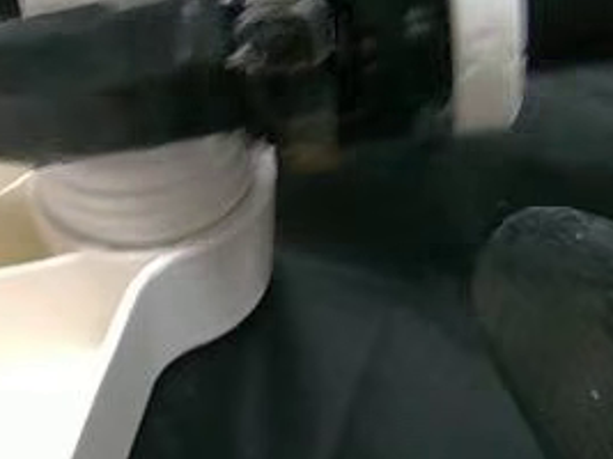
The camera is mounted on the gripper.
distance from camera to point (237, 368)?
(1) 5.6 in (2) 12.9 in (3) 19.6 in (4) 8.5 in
4

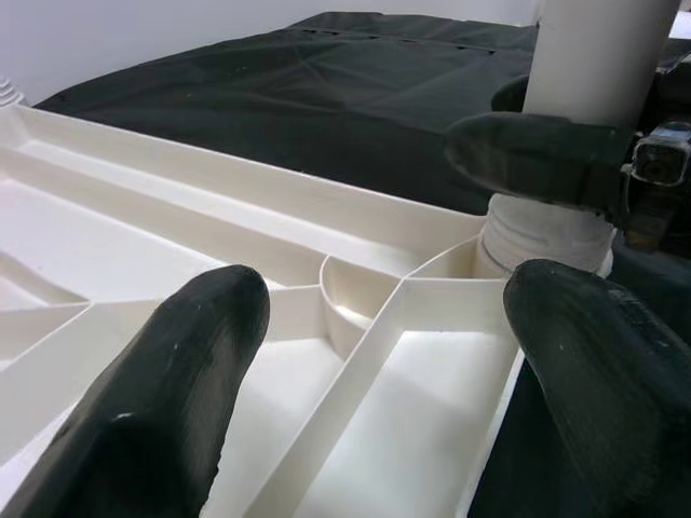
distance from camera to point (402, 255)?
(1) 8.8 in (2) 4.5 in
1

